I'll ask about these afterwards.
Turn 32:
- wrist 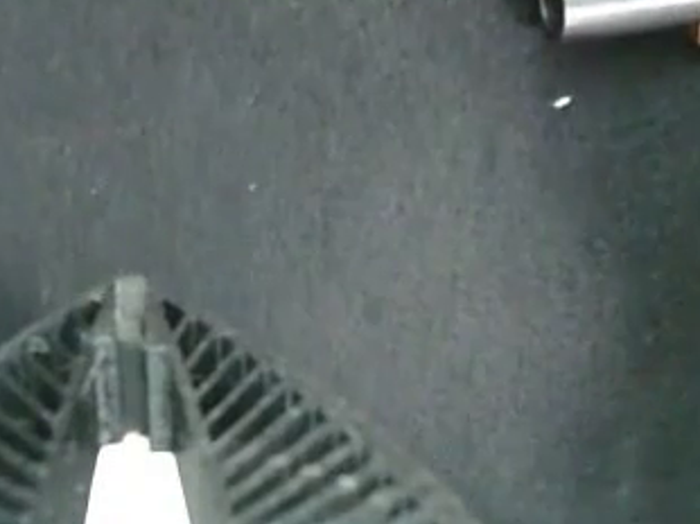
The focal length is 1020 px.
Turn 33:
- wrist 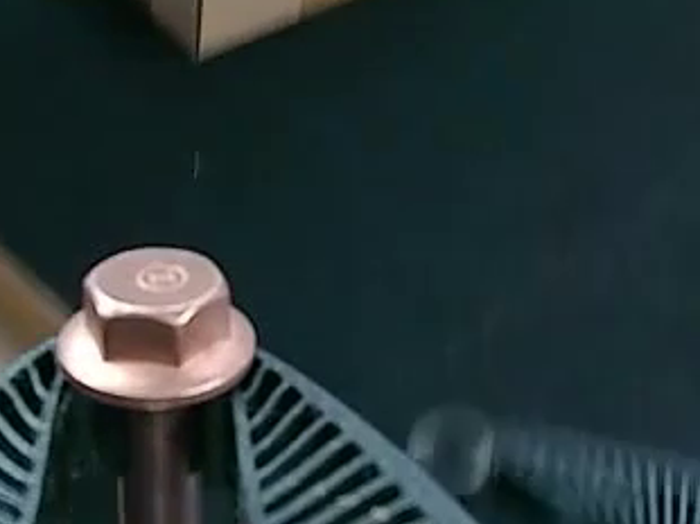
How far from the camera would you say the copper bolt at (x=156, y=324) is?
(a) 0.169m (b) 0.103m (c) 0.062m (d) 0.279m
(b) 0.103m
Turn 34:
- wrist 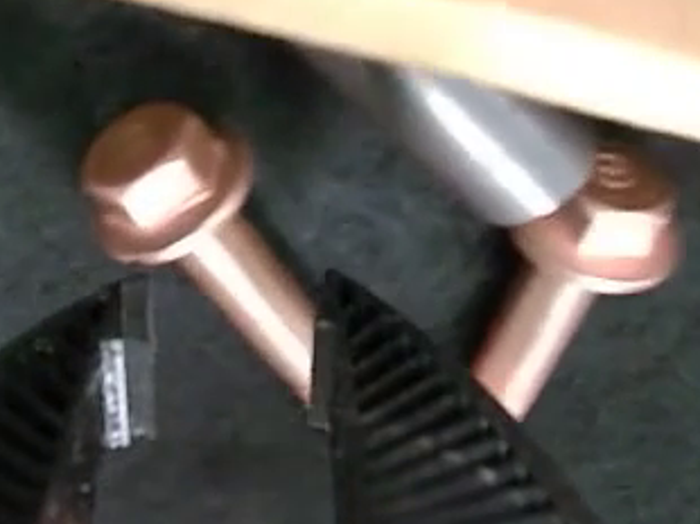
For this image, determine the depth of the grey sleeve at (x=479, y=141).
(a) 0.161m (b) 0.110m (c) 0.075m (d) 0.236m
(b) 0.110m
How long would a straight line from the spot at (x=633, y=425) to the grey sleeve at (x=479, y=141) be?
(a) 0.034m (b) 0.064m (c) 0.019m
(b) 0.064m
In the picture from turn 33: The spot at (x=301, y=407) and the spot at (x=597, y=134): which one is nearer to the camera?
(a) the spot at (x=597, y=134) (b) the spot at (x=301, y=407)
(b) the spot at (x=301, y=407)
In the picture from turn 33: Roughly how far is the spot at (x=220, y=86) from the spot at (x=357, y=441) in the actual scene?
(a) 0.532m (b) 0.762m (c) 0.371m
(c) 0.371m
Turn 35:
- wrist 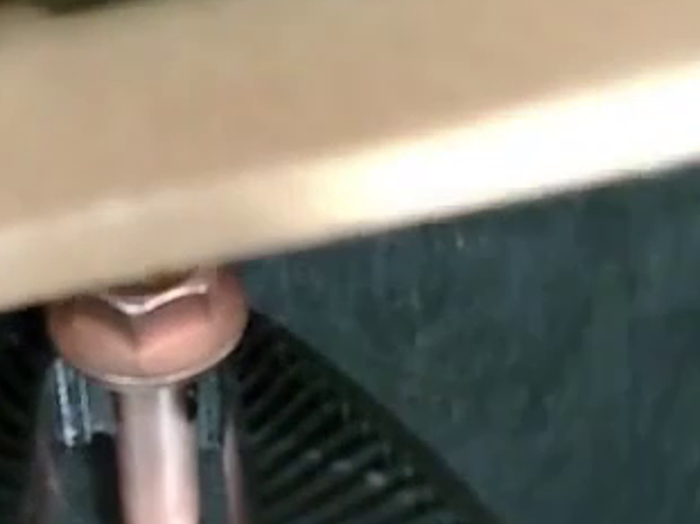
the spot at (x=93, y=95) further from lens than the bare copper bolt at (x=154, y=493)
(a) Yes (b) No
(b) No
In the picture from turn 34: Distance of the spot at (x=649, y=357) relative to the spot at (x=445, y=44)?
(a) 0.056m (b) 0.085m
(b) 0.085m
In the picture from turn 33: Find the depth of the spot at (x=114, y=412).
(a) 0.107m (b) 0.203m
(a) 0.107m
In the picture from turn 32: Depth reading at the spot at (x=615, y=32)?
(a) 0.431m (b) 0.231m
(b) 0.231m
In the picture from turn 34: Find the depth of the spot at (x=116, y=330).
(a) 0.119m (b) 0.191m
(a) 0.119m
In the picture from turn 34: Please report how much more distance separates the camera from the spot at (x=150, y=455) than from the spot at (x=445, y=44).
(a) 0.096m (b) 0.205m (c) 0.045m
(a) 0.096m
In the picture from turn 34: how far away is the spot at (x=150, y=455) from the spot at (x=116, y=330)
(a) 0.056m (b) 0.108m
(a) 0.056m
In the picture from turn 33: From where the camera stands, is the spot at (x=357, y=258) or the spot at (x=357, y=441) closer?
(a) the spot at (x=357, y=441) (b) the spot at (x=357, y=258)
(a) the spot at (x=357, y=441)
